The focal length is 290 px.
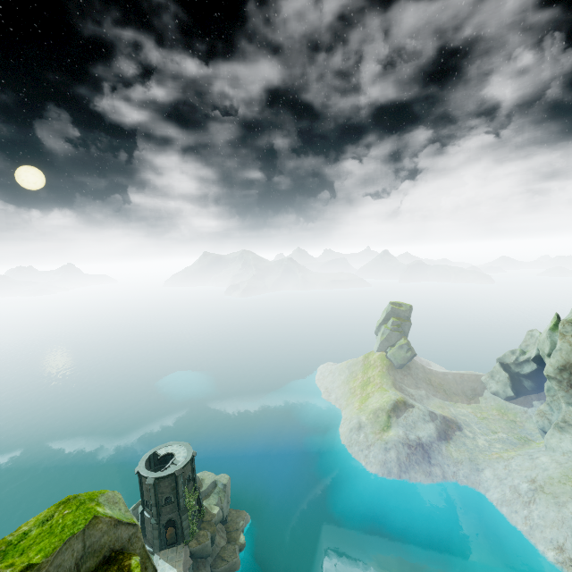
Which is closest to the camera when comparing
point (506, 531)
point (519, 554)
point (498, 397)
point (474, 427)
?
point (519, 554)

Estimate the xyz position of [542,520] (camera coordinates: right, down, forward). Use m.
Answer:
(36.30, 33.15, 40.41)

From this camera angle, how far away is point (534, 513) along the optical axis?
41562 mm

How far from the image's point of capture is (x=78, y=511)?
5426mm

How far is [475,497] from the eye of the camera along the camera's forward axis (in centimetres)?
4812

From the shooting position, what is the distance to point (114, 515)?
19.1ft

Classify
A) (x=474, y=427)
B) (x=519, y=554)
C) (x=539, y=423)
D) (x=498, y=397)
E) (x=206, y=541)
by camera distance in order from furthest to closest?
(x=498, y=397) > (x=474, y=427) > (x=539, y=423) > (x=519, y=554) > (x=206, y=541)

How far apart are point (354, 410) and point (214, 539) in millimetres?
40254

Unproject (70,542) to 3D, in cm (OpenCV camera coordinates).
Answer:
(-372, 443, 493)

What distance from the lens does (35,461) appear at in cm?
7344

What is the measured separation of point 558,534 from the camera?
38594 millimetres

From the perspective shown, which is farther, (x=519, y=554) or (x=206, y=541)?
(x=519, y=554)

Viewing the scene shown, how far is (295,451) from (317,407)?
576 inches

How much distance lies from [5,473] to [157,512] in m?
65.6

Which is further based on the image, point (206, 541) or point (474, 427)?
point (474, 427)

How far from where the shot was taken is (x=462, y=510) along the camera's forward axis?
46812 millimetres

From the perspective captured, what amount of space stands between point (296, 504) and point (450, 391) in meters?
47.0

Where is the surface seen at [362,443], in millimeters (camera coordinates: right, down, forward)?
(15714, 32439, 58812)

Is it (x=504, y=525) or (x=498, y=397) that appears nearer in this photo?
(x=504, y=525)

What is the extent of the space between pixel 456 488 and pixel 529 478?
1109 centimetres

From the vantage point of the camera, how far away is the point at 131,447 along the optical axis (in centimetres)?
7856

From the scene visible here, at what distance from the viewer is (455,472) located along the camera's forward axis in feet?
169

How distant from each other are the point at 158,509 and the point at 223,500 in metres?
12.0
